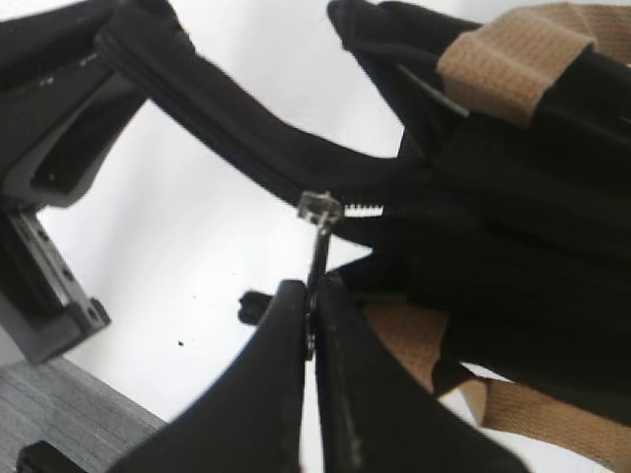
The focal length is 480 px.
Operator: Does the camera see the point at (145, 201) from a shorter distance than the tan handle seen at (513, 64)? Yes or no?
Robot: No
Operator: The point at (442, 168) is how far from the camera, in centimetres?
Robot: About 13.0 cm
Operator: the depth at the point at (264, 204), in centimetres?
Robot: About 34.2 cm
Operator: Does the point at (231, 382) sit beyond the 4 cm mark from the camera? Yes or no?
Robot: Yes
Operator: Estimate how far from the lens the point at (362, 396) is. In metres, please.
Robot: About 0.072 m
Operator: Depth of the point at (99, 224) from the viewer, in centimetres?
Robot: About 40.7 cm
